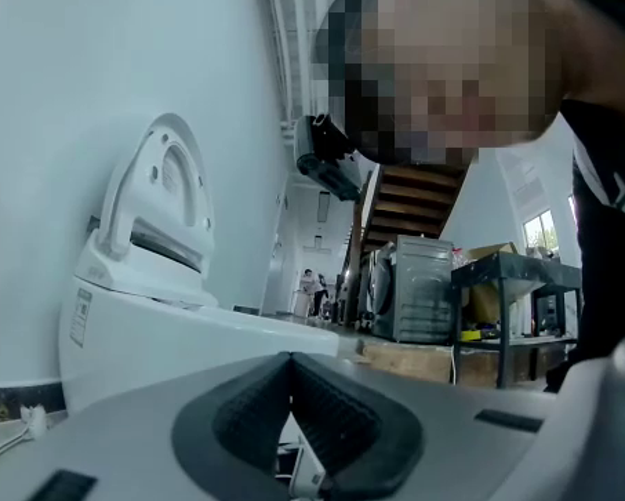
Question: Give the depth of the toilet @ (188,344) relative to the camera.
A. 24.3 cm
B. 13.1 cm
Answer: A. 24.3 cm

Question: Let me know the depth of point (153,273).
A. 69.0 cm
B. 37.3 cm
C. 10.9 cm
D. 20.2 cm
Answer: B. 37.3 cm

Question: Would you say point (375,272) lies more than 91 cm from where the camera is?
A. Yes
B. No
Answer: A. Yes

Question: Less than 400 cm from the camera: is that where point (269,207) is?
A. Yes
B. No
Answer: A. Yes

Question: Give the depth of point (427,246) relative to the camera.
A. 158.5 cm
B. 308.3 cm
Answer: A. 158.5 cm

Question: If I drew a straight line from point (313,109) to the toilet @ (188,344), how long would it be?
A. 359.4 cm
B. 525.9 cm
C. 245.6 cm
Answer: C. 245.6 cm

